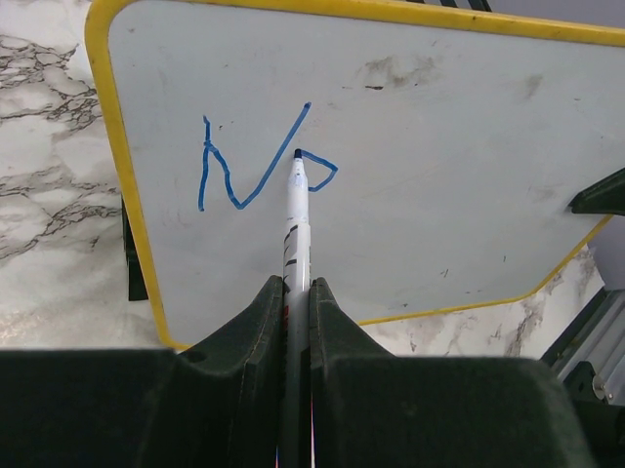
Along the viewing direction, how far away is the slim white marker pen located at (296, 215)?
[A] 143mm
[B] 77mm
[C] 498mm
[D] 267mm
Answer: [A] 143mm
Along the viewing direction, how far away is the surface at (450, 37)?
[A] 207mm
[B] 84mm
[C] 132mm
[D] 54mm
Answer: [C] 132mm
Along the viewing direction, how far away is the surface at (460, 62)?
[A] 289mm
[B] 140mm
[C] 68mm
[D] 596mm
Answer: [B] 140mm
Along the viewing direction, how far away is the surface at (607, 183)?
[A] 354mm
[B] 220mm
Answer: [B] 220mm
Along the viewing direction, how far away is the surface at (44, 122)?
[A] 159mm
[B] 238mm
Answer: [B] 238mm
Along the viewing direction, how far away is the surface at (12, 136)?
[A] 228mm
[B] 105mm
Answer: [A] 228mm
